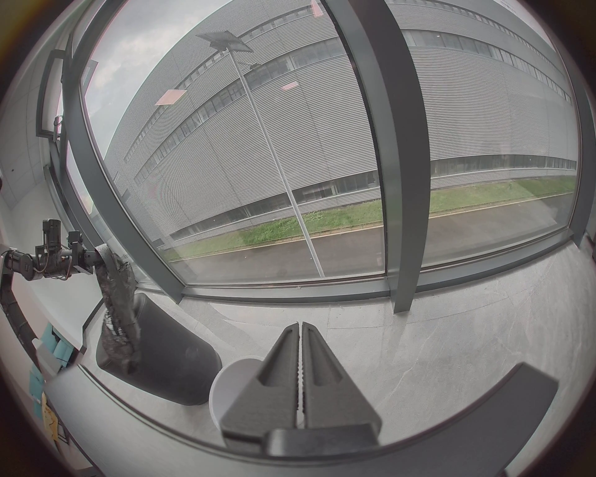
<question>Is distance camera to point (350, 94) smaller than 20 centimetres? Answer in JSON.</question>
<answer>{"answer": false}</answer>
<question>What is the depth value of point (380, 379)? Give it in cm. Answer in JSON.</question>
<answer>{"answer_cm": 36.2}</answer>
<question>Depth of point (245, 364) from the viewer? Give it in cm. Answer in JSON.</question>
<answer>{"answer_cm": 36.1}</answer>
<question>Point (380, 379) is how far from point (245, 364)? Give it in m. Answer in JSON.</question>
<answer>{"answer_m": 0.409}</answer>
